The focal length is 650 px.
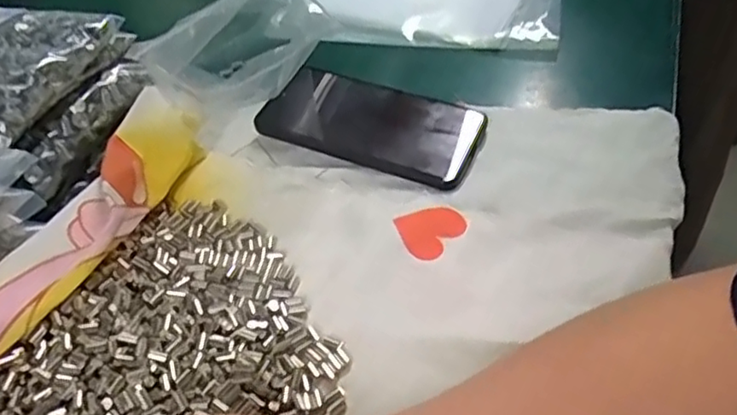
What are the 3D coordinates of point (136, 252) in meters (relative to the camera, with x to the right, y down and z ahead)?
(-0.148, 0.028, 0.410)

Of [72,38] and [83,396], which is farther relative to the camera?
[72,38]

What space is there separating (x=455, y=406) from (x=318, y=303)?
0.462 ft

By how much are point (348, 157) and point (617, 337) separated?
249 mm

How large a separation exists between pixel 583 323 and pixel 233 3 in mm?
276

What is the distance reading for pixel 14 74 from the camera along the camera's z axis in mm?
410

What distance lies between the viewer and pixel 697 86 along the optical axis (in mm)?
1203

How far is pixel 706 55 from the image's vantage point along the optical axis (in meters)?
1.09

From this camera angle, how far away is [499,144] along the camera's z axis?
465 millimetres

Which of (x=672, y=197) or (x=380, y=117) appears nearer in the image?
(x=672, y=197)

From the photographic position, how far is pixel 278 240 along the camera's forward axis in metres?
0.42

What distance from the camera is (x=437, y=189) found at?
439mm

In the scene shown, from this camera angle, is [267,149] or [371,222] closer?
[371,222]

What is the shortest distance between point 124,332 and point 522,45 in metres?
0.38

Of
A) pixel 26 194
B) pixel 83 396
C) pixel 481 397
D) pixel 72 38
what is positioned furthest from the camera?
pixel 72 38

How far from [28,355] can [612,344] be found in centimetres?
29.7

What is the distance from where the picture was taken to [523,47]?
0.54 metres

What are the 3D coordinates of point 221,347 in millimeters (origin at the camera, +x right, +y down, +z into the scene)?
(-82, 78, 359)

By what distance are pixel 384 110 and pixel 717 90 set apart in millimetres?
967

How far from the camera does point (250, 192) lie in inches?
17.97

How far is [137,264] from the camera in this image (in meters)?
0.40

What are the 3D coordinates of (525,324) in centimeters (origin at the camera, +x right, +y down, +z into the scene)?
(8.8, 6.6, 36.2)

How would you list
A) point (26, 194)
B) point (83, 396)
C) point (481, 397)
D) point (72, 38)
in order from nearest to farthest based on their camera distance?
point (481, 397) → point (83, 396) → point (26, 194) → point (72, 38)
